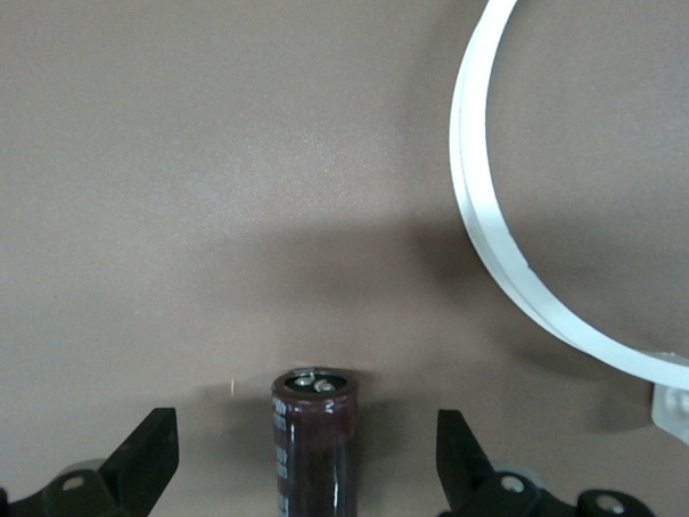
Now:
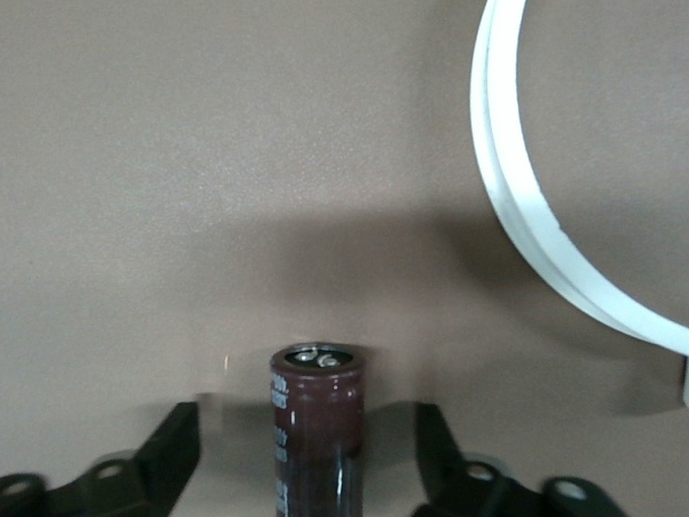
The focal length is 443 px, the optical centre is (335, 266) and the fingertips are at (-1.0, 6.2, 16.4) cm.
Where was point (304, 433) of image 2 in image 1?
[302, 452]
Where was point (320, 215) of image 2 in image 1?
[314, 231]
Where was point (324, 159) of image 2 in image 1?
[317, 175]
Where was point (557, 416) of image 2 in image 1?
[537, 432]
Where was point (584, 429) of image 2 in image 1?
[563, 445]
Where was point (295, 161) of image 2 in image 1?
[291, 177]
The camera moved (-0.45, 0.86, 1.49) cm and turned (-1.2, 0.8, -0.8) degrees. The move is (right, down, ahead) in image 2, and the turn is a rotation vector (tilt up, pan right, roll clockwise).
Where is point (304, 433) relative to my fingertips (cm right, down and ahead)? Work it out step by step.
Same point in image 1: (302, 452)
Lens distortion: small
Corrected for the turn = (302, 452) rotated by (1.2, -0.8, 0.8) degrees = (294, 441)
Shift in x = 294 - 304 = -10 px
Pixels from centre = 294 - 335 = -41 px
Depth = (focal length × move right - pixels from centre × move ahead) / shift = (443 × (-0.45) - (-41) × 1.49) / (-10) = (-199.35 - (-61.09)) / (-10) = -138.26 / (-10) = 13.8 cm
Right of the camera = (x - centre x) × depth / focal length = (304 - 335) × 13.8 / 443 = -1.0 cm
Down from the camera = (y - centre y) × depth / focal length = (433 - 266) × 13.8 / 443 = 5.2 cm
Offset = (right, down, depth) - fingertips = (-1.0, 5.2, 13.8) - (-1.0, 6.2, 16.4) = (0.0, -1.0, -2.6) cm
Between the fingers? maybe
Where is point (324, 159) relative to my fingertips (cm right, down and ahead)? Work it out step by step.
Same point in image 1: (317, 175)
Lens distortion: small
Corrected for the turn = (317, 175) rotated by (1.2, -0.8, 0.8) degrees = (312, 165)
Shift in x = 312 - 324 = -12 px
Pixels from centre = 312 - 335 = -23 px
Depth = (focal length × move right - pixels from centre × move ahead) / shift = (443 × (-0.45) - (-23) × 1.49) / (-12) = (-199.35 - (-34.27)) / (-12) = -165.08 / (-12) = 13.8 cm
Right of the camera = (x - centre x) × depth / focal length = (324 - 335) × 13.8 / 443 = -0.3 cm
Down from the camera = (y - centre y) × depth / focal length = (159 - 266) × 13.8 / 443 = -3.3 cm
Offset = (right, down, depth) - fingertips = (-0.3, -3.3, 13.8) - (-1.0, 6.2, 16.4) = (0.7, -9.5, -2.6) cm
Between the fingers? no
